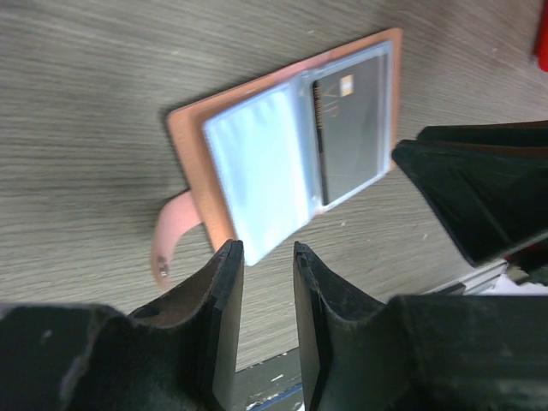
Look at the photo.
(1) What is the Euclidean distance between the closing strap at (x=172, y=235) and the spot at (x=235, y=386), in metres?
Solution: 0.169 metres
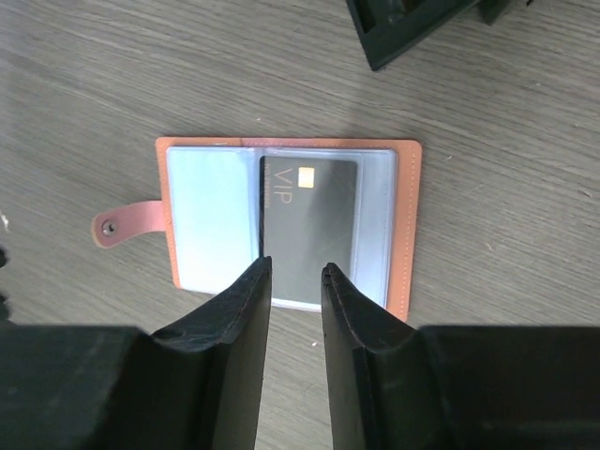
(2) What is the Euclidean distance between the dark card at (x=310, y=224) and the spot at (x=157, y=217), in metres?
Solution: 0.108 metres
